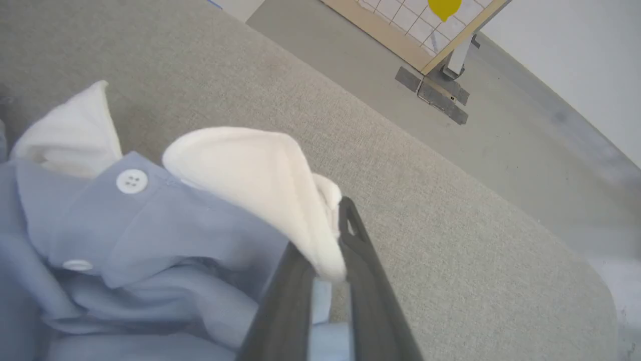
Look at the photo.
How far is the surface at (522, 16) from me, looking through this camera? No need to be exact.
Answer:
61 centimetres.
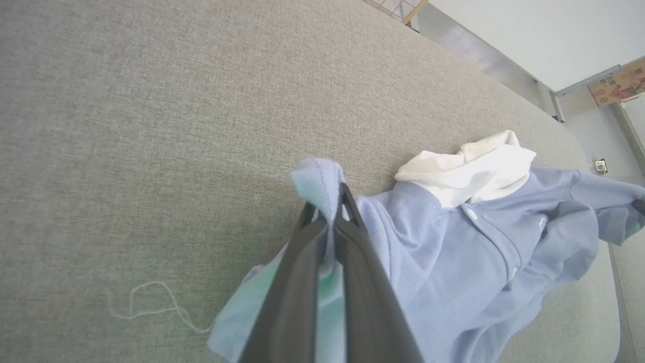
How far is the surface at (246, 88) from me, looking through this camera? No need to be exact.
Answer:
18 centimetres.
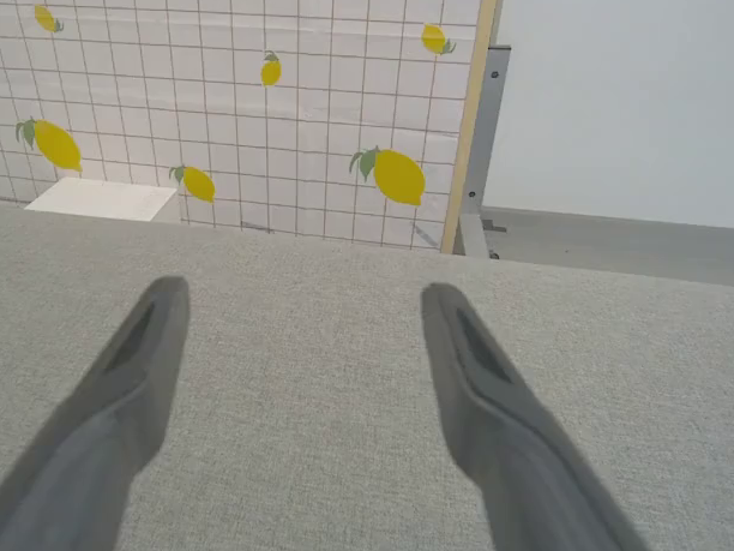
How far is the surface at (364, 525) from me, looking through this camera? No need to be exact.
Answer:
25 centimetres.
